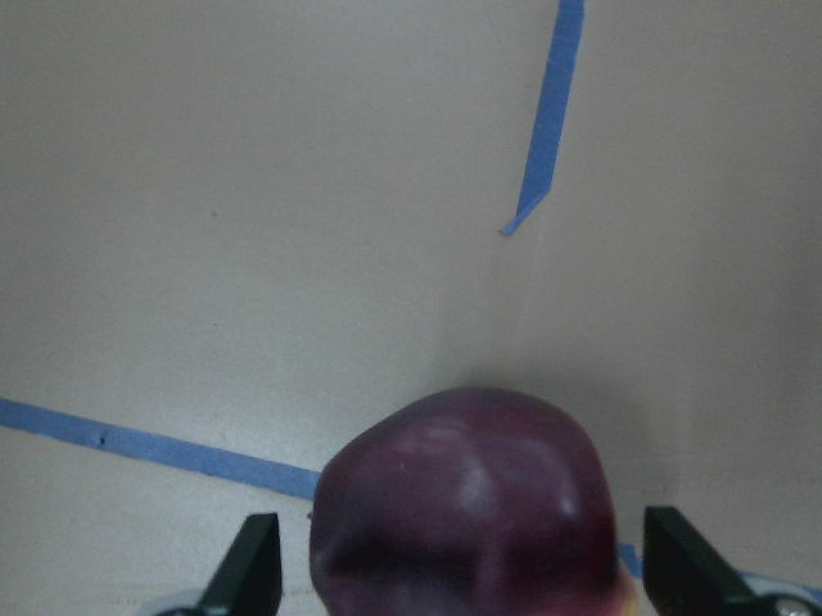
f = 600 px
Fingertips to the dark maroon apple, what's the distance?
Approx. 1.1 cm
